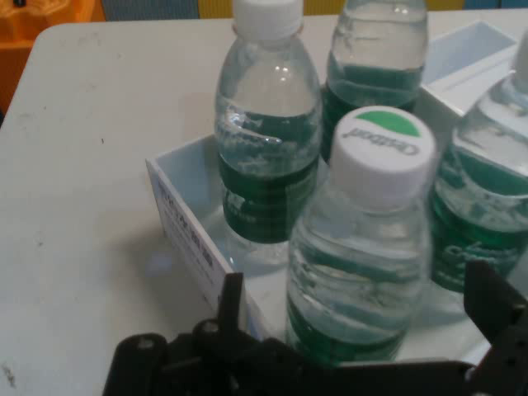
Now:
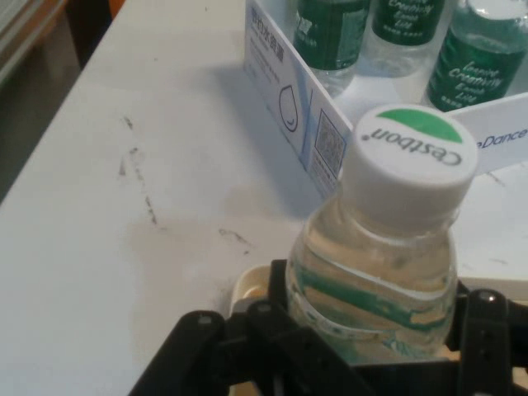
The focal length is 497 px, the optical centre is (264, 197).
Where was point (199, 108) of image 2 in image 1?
[108, 321]
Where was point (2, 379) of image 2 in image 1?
out of view
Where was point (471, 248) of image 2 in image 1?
out of view
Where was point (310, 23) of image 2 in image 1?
[242, 199]
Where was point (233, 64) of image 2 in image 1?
[149, 229]
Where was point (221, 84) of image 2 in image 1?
[136, 268]
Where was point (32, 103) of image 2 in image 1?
out of view
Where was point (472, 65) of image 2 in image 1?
[476, 247]
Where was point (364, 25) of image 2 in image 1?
[314, 185]
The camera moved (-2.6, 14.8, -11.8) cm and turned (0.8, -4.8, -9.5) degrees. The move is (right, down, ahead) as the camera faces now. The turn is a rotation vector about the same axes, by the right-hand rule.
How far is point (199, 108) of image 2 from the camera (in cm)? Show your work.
Match in image 1: (108, 321)
Lens distortion: small
Corrected for the turn = (108, 321) rotated by (-0.8, 4.8, 9.5) degrees = (134, 302)
Shift in y = 302 − 108 = 194 px
Pixels from centre = 302 − 197 = 105 px
Depth = (focal length × move down − pixels from centre × move ahead) / shift = (497 × 14.8 − 105 × (-11.8)) / 194 = (7355.6 − (-1239)) / 194 = 8594.6 / 194 = 44.3 cm
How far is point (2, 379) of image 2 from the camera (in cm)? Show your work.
Match in image 1: out of view, so can't triangulate
Depth ≈ 27.8 cm
